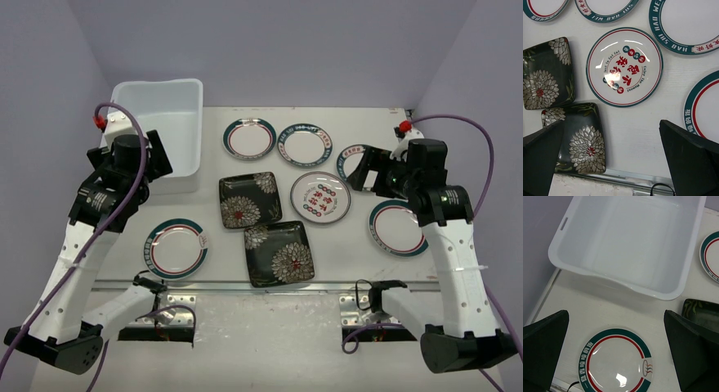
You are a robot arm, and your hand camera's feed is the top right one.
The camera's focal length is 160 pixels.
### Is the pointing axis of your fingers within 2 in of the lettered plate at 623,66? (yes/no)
No

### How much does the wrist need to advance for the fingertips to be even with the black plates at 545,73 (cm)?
30.3 cm

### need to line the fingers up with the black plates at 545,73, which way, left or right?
Left

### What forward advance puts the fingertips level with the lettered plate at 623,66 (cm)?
25.9 cm

